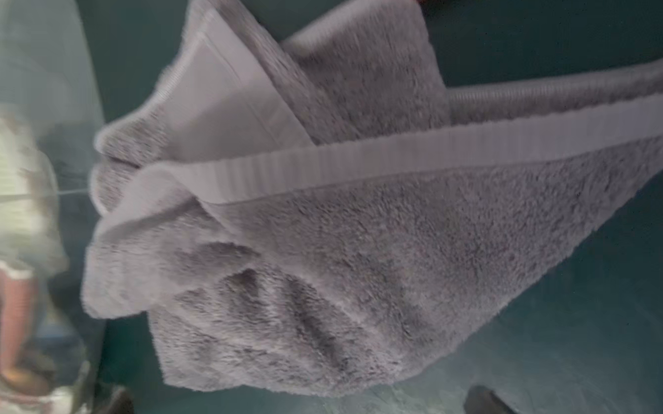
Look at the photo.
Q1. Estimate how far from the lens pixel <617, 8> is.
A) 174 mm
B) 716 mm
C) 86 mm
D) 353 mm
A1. A

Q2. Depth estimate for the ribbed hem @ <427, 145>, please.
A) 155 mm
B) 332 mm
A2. A

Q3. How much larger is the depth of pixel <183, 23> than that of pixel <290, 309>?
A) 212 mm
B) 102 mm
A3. B

